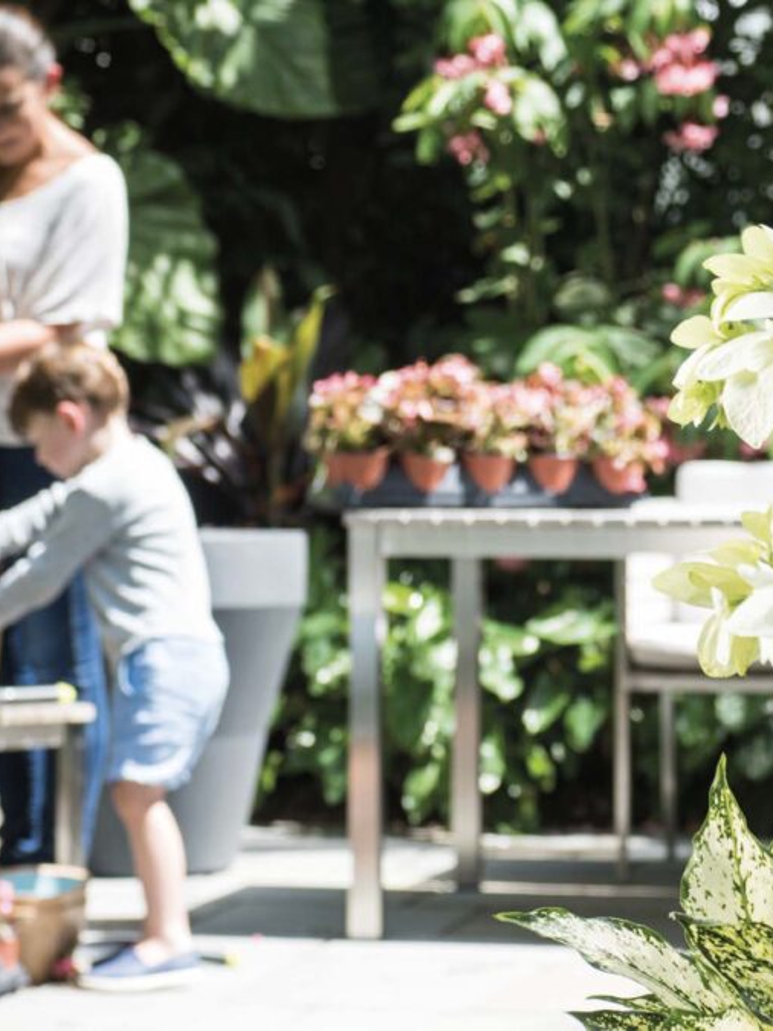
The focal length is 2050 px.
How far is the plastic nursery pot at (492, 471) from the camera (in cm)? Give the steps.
Endpoints: (463, 465), (516, 465)
Real size ≈ 9.9 cm
Size in the image = 516 - 463 = 53 px
Distance = focal length * real size / size in the image = 2050 * 9.9 / 53 = 382.9 cm
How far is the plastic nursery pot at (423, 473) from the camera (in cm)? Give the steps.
Endpoints: (399, 460), (453, 460)
Real size ≈ 10.0 cm
Size in the image = 453 - 399 = 54 px
Distance = focal length * real size / size in the image = 2050 * 10.0 / 54 = 379.6 cm
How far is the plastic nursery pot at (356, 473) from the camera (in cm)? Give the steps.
Endpoints: (326, 474), (387, 468)
Real size ≈ 11.6 cm
Size in the image = sqrt((387 - 326)^2 + (474 - 468)^2) = 61 px
Distance = focal length * real size / size in the image = 2050 * 11.6 / 61 = 389.8 cm
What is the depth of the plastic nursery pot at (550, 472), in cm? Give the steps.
Endpoints: (527, 465), (578, 465)
Real size ≈ 9.5 cm
Size in the image = 578 - 527 = 51 px
Distance = focal length * real size / size in the image = 2050 * 9.5 / 51 = 381.9 cm
